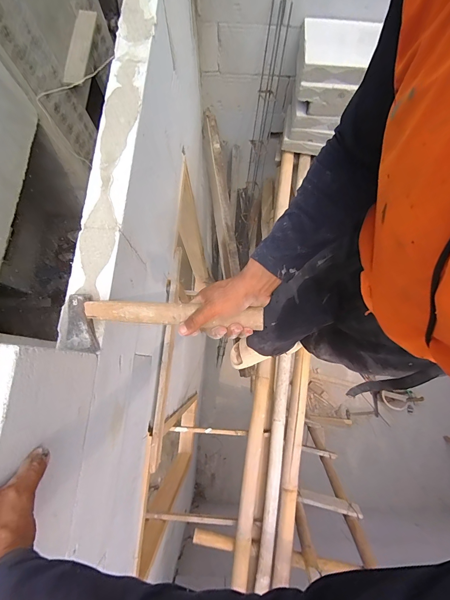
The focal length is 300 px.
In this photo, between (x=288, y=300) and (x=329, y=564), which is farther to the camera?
(x=329, y=564)

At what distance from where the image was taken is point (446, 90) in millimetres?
193

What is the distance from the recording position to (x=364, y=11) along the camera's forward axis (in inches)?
41.37

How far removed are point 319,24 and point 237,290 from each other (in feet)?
4.041

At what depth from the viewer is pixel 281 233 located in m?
0.419

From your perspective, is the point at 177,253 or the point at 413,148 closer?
the point at 413,148

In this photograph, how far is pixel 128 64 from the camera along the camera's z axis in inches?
24.53

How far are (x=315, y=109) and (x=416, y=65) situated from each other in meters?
1.248

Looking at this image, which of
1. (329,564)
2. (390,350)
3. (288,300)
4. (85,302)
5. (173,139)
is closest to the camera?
(85,302)

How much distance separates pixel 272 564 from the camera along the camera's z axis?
3.833ft

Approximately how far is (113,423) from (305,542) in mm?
1113

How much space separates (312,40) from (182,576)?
9.232ft

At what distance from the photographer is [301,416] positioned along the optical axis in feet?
4.332

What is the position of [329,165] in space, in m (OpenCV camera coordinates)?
(0.134, -0.174, 0.389)

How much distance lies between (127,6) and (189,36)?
54.2 centimetres

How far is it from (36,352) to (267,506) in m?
1.250

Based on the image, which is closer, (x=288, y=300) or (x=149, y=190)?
(x=288, y=300)

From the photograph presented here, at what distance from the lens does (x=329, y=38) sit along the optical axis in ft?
3.691

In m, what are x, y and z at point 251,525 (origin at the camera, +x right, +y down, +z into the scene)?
(0.108, 0.905, 1.209)

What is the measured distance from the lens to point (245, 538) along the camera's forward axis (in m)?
1.183

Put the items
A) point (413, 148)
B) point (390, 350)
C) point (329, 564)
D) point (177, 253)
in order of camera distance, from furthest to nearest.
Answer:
point (329, 564), point (177, 253), point (390, 350), point (413, 148)

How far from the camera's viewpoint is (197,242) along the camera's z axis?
6.949 ft

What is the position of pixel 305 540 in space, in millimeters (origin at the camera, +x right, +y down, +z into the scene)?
(330, 983, 1235)
